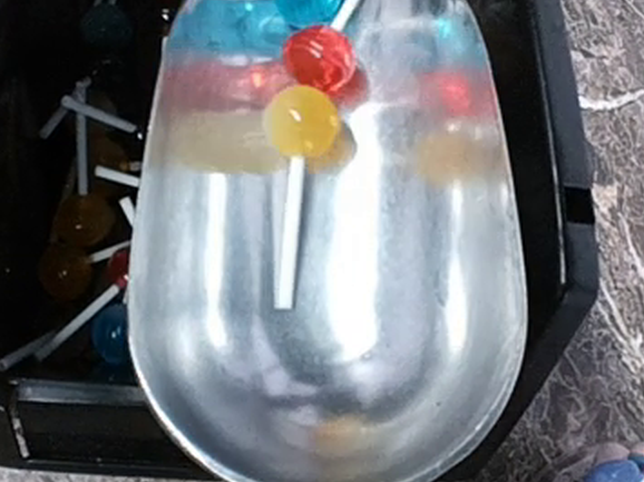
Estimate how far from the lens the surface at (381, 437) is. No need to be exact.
9 cm
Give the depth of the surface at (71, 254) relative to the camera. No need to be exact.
14 cm
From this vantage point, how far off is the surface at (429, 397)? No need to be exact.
9 cm
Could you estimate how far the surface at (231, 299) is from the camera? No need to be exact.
10 cm
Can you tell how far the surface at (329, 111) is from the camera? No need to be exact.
11 cm
